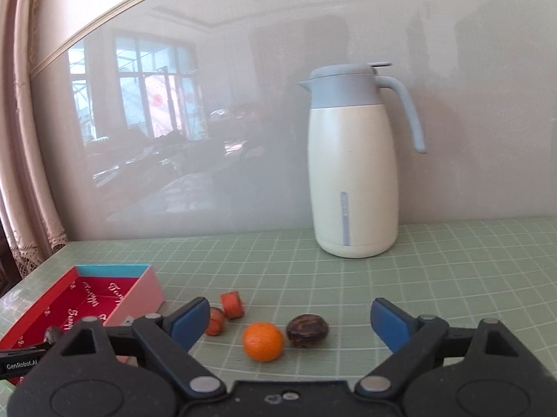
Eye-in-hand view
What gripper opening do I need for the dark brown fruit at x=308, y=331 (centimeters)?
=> 4.1
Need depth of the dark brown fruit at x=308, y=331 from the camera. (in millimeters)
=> 258
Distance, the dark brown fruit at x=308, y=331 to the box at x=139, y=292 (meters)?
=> 0.208
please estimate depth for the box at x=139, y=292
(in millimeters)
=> 311
